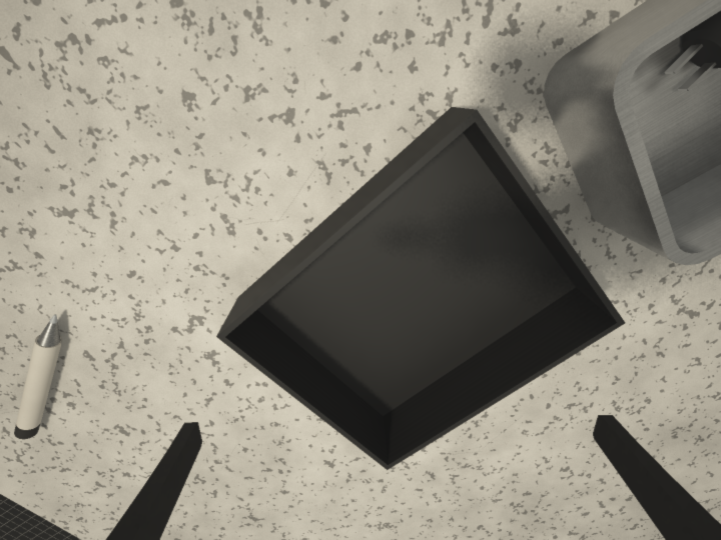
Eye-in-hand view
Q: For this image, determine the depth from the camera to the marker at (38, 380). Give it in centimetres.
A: About 27.1 centimetres.
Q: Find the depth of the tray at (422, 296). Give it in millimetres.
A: Its depth is about 263 millimetres.
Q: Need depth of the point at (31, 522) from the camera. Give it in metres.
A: Looks like 1.362 metres.
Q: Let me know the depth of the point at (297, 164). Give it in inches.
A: It's about 8.9 inches away.
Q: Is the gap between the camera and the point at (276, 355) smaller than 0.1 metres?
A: No
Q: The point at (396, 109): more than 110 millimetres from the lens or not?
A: Yes
